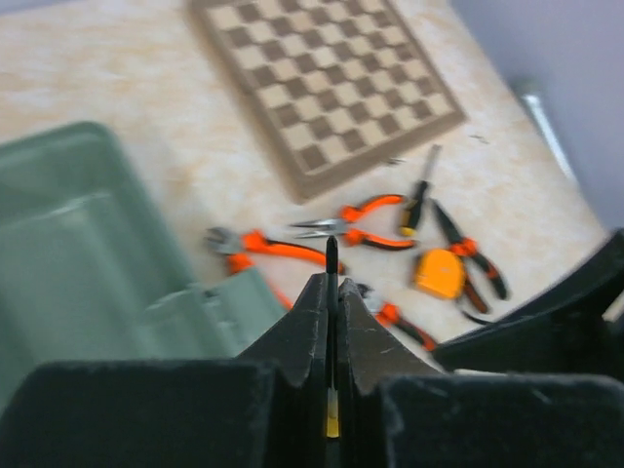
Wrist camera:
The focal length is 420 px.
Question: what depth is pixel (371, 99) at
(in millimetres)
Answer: About 552mm.

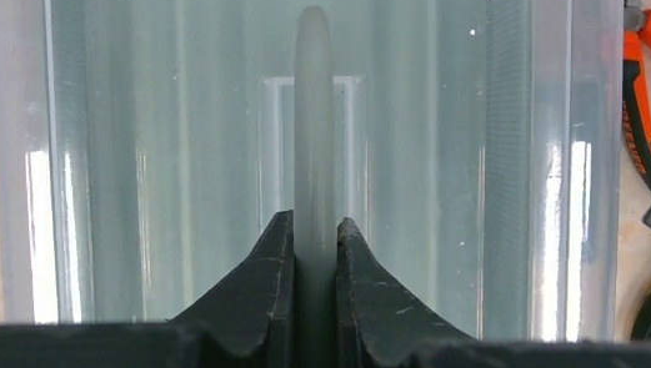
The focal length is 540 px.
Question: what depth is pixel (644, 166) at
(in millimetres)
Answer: About 369mm.

